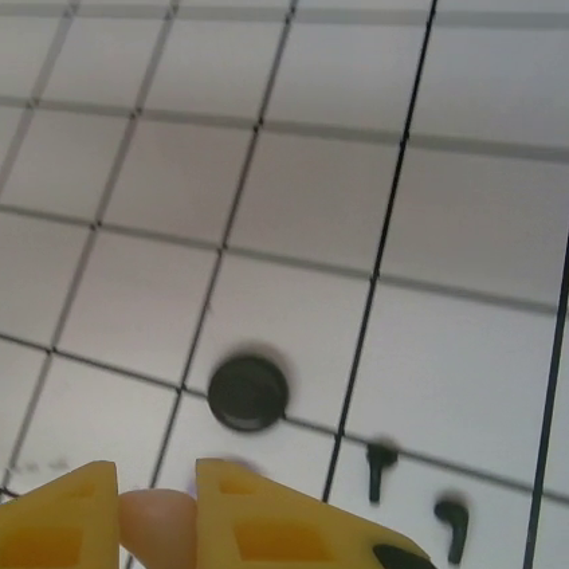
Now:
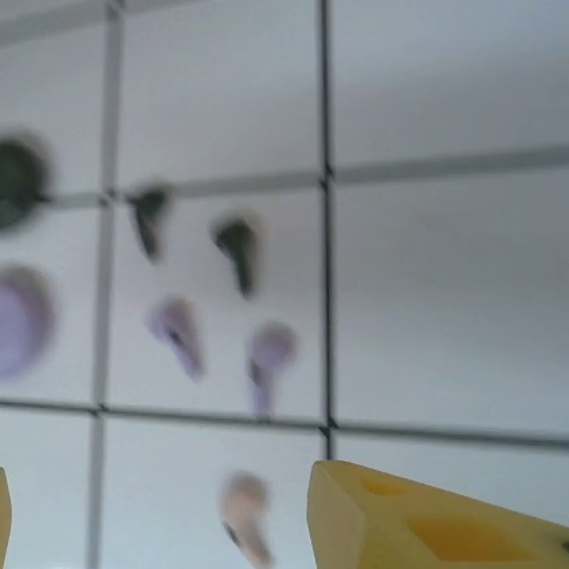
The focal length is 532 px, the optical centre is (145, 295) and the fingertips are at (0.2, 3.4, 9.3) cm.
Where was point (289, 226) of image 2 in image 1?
[499, 518]
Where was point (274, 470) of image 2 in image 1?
out of view
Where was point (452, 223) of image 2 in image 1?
out of view
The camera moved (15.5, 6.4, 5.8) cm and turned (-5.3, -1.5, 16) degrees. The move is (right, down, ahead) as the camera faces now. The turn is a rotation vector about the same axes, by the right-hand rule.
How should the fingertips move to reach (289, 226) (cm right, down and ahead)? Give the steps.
Match in image 1: (499, 518)
Lens distortion: small
Corrected for the turn = (499, 518) rotated by (5.3, 1.5, -16) degrees = (551, 361)
Disparity in x = 551 - 289 = 262 px
Pixels from centre = 551 - 145 = 406 px
Depth = (focal length · move right - pixels from centre · move ahead) / disparity = (532 · 15.5 - 406 · 5.8) / 262 = (8246 - 2354.8) / 262 = 5891.2 / 262 = 22.5 cm
Right of the camera = (x - centre x) · depth / focal length = (289 - 145) · 22.5 / 532 = 6.1 cm
Down from the camera = (y - centre y) · depth / focal length = (226 - 295) · 22.5 / 532 = -2.9 cm
From the fingertips = (right, down, depth) - fingertips = (6.1, -2.9, 22.5) - (0.2, 3.4, 9.3) = (5.9, -6.3, 13.2) cm
If I closed now, would that point be between the fingertips? no
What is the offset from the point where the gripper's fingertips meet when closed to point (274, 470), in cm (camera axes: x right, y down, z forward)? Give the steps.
Match in image 1: out of view, so can't triangulate
Depth ≈ 21.0 cm
Right of the camera = (x - centre x) · depth / focal length = (274 - 145) · 21.0 / 532 = 5.1 cm
Down from the camera = (y - centre y) · depth / focal length = (470 - 295) · 21.0 / 532 = 6.9 cm
From the fingertips = (right, down, depth) - fingertips = (5.1, 6.9, 21.0) - (0.2, 3.4, 9.3) = (4.9, 3.5, 11.7) cm
If I closed now, would that point be between the fingertips? no
